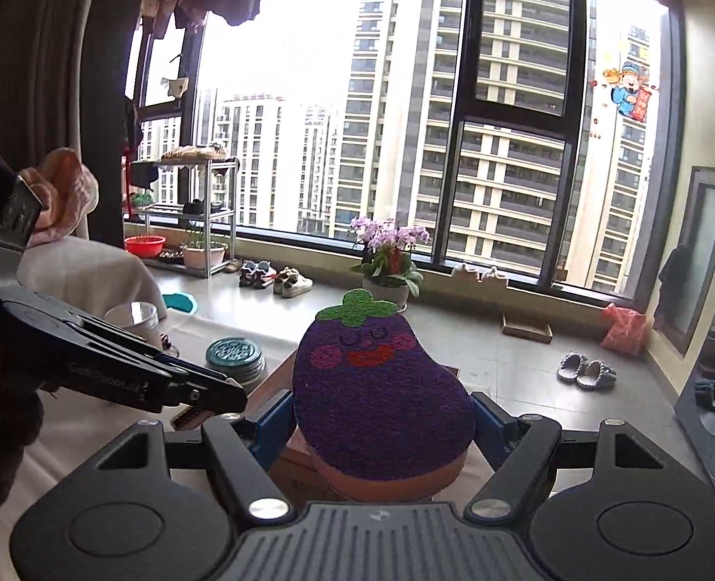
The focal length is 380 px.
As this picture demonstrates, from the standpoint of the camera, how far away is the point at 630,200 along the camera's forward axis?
181.2cm

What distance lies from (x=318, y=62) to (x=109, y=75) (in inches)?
65.33

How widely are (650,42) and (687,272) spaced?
1.449 metres

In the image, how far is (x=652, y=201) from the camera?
1743 mm

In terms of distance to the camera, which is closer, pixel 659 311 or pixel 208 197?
pixel 659 311

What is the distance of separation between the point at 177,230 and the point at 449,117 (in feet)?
7.108

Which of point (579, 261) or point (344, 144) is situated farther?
point (344, 144)

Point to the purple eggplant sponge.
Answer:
(378,397)

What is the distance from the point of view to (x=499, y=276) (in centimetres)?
211.5

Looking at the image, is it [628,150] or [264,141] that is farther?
[264,141]

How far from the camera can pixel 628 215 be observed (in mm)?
1844

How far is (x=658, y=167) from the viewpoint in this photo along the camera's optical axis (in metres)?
1.659

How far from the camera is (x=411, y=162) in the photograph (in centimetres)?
221.0

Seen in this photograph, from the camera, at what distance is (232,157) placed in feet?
7.855

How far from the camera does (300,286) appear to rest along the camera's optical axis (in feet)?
7.273

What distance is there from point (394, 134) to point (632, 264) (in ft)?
5.605

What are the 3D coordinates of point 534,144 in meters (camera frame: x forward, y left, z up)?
(1.922, -1.018, 0.867)

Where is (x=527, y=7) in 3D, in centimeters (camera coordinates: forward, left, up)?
(160.5, -96.1, 170.1)
